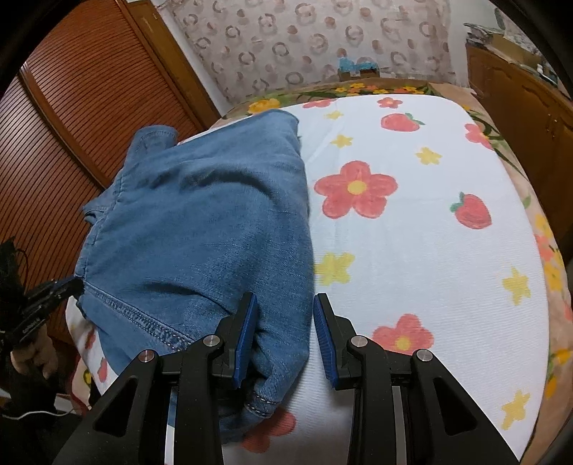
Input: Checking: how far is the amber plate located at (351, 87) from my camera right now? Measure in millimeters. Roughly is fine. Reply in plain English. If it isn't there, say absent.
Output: absent
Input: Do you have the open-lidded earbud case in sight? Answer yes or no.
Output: No.
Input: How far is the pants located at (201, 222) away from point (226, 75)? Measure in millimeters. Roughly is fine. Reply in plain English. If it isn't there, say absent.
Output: In the real scene, the pants located at (201, 222) and point (226, 75) are separated by 2070 mm, point to point.
